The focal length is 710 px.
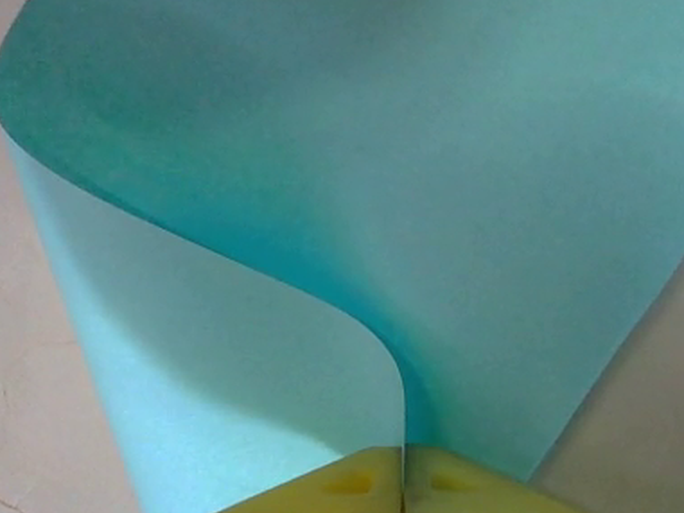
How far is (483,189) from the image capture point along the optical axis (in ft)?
0.282

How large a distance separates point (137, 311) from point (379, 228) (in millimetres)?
50

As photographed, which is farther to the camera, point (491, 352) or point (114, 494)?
point (114, 494)

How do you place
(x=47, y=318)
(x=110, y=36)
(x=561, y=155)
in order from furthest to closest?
(x=47, y=318) → (x=110, y=36) → (x=561, y=155)

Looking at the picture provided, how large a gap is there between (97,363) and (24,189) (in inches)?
1.42

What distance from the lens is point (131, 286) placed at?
4.76 inches

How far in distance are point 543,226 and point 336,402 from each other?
0.133 feet

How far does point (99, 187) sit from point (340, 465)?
0.209 feet

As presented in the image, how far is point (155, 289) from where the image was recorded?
4.65 inches

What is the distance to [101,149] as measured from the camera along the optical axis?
0.117m

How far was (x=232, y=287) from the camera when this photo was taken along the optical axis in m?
0.109

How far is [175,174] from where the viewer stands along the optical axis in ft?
0.359

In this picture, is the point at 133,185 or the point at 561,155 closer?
the point at 561,155

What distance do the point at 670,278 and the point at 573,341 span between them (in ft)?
0.046

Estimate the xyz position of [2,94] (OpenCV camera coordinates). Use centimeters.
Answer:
(-6.0, -2.9, 12.8)

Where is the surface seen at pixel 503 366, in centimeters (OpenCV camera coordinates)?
(2.1, 1.4, 9.0)

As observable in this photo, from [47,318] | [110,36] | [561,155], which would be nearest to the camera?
[561,155]

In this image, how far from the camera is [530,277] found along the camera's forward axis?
3.36 inches

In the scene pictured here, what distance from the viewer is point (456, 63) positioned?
3.30 inches

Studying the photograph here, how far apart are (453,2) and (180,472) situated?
0.301 ft

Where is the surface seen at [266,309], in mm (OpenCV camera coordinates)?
(-11, 8, 106)

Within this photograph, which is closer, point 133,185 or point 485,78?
point 485,78

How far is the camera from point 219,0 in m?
0.099
